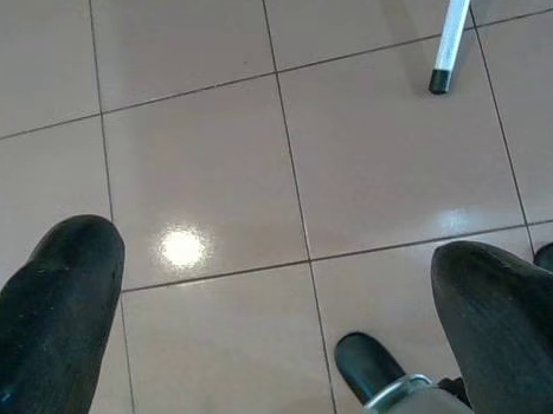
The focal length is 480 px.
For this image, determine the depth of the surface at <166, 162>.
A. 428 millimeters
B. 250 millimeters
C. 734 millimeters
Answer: C
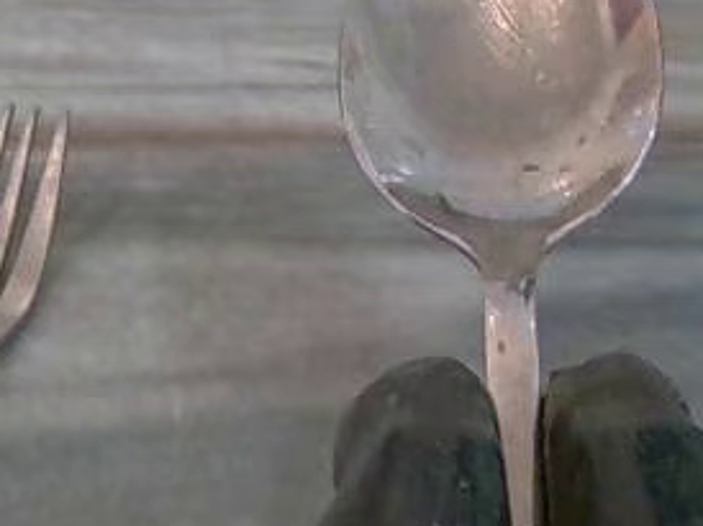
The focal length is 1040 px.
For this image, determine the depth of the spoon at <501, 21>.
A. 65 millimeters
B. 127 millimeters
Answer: B
